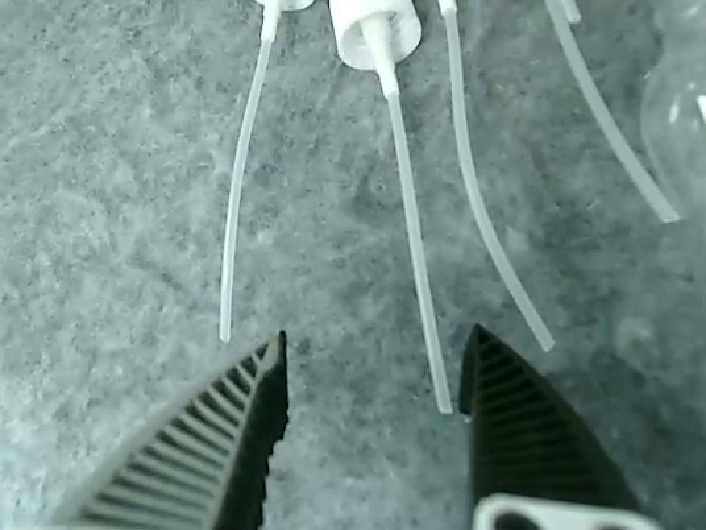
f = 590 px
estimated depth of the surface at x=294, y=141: 17.7 cm.
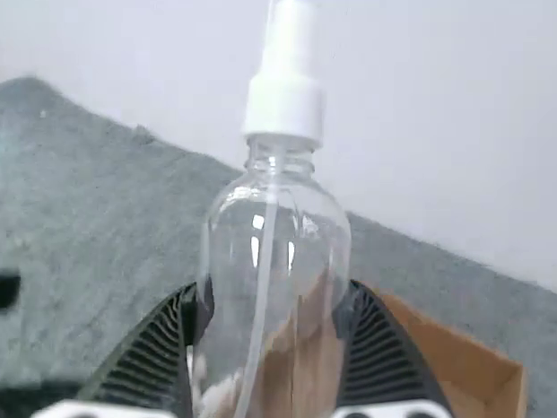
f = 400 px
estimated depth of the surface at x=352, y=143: 46.7 cm.
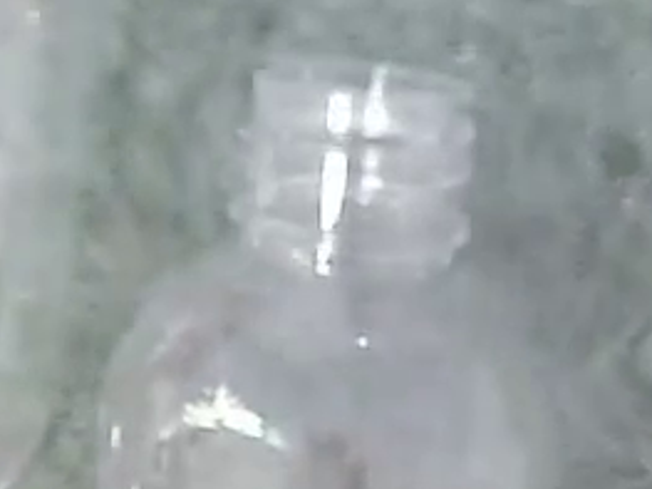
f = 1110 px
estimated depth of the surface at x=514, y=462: 15.8 cm.
